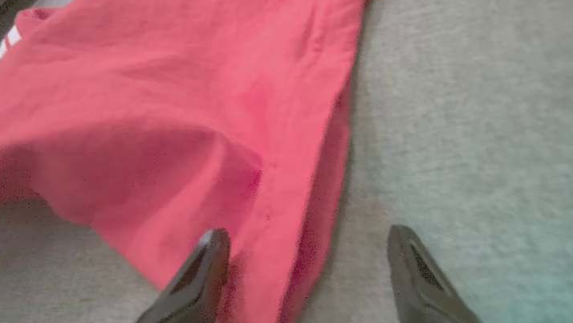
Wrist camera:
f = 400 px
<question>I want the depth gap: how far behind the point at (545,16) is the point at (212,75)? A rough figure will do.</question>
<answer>The point at (212,75) is more remote from the camera than the point at (545,16) by 3 cm.</answer>
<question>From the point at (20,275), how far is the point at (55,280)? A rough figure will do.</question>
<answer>Straight-line distance, the point at (20,275) to the point at (55,280): 2 cm.</answer>
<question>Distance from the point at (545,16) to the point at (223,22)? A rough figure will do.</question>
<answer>The estimated distance from the point at (545,16) to the point at (223,22) is 12 cm.</answer>
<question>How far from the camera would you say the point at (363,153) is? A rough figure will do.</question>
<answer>The point at (363,153) sits 12 cm from the camera.</answer>
